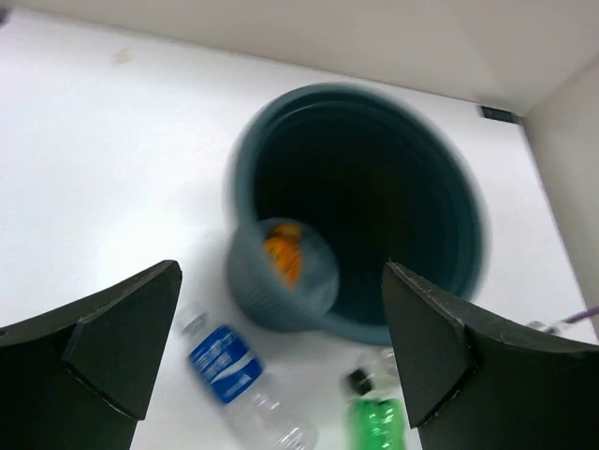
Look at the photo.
[request] How far away does the spot at (498,345) sit from the point where this was shot? I need it in centimeters.
[reply] 6.6
[request] Nearer to camera: the spot at (436,356), or the spot at (339,123)?
[reply] spot at (436,356)
[request] Report the depth value at the spot at (529,313). I need it in centimeters.
[reply] 63.0
[request] How distant is the spot at (407,82) from the spot at (409,362)? I need it in centimeters.
[reply] 73.1
[request] Compute the depth of the spot at (247,142) in camera coordinates. I need it in centimeters.
[reply] 28.5
[request] Depth ordering question: the spot at (409,362) in front of the spot at (407,82) relative to the camera? Reply YES or NO.
[reply] YES.
